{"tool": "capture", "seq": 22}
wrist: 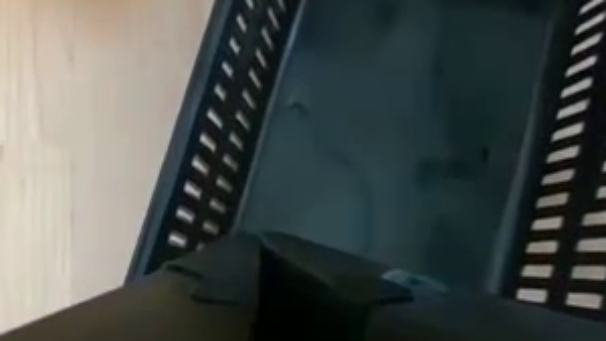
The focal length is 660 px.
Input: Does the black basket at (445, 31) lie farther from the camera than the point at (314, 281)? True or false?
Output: true
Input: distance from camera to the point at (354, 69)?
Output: 21.9 cm
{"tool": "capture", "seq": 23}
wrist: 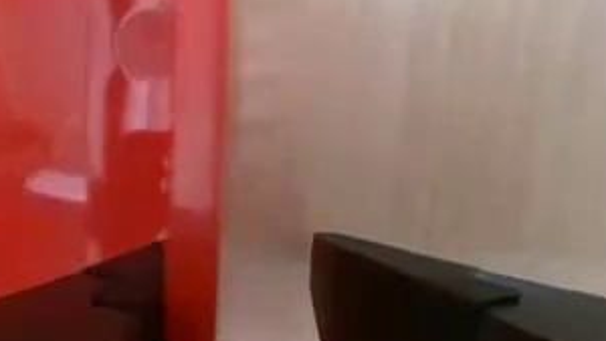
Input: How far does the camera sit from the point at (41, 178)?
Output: 11.9 cm
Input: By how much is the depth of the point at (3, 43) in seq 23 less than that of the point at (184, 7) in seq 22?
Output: 10.8 cm
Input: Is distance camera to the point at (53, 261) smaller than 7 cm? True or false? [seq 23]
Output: false
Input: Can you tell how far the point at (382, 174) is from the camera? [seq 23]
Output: 11.1 cm
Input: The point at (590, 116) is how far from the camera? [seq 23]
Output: 10.6 cm
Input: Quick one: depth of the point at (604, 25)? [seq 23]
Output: 10.3 cm
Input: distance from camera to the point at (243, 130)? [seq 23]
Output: 11.2 cm
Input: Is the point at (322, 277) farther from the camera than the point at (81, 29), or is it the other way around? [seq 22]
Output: the point at (81, 29)
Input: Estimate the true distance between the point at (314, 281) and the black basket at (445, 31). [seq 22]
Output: 16.2 cm
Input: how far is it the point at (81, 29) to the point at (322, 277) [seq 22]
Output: 17.6 cm
